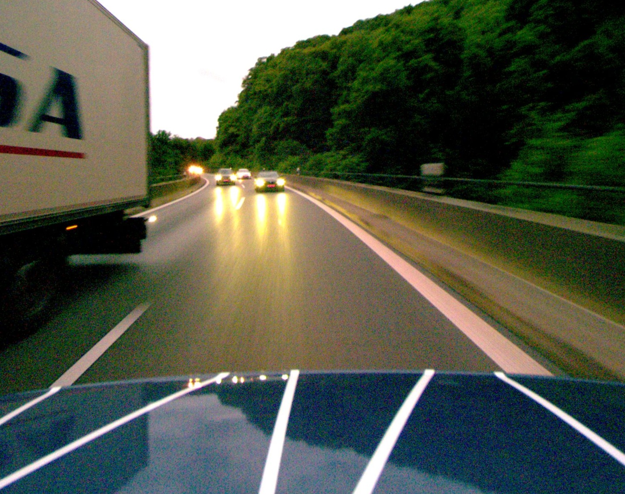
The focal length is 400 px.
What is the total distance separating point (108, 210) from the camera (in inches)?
209

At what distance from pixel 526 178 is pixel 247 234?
16.0 metres

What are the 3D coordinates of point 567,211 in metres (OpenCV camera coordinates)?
(9.27, -1.37, 14.95)

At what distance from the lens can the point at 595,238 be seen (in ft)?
43.6

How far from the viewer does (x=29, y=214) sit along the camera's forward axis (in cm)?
379

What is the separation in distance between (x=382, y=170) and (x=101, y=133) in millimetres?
63001

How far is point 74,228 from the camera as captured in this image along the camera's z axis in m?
4.62

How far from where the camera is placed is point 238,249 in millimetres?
8499

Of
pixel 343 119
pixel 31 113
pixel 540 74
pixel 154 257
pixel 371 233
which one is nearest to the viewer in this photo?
pixel 31 113

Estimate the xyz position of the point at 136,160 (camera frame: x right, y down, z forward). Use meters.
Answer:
(-2.94, -1.42, 6.35)

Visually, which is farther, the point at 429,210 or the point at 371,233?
the point at 371,233

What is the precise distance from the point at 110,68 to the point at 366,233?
6429 mm

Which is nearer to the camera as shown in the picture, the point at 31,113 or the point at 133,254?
the point at 31,113

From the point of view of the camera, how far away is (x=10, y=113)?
11.0ft

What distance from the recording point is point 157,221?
44.7 ft

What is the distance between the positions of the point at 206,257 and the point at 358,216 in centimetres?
505

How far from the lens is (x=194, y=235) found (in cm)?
1038

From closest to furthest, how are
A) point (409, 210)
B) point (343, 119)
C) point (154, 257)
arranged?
point (154, 257) < point (409, 210) < point (343, 119)

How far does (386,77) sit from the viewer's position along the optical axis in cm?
6277

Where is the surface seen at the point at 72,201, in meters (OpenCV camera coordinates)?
(-2.80, -0.53, 4.52)

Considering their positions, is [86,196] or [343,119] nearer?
[86,196]

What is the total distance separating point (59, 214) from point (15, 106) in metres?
1.27

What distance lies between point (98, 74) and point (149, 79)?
198 centimetres
